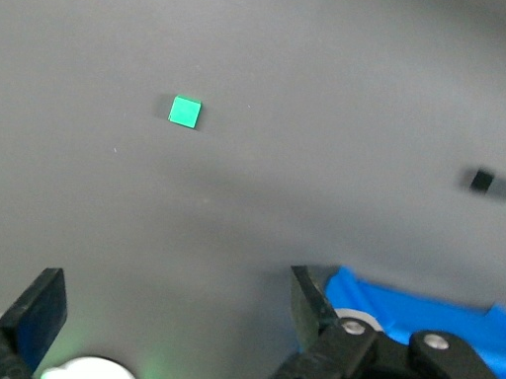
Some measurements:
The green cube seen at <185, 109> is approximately 3.8cm in width.
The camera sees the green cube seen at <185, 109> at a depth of 55.1cm.
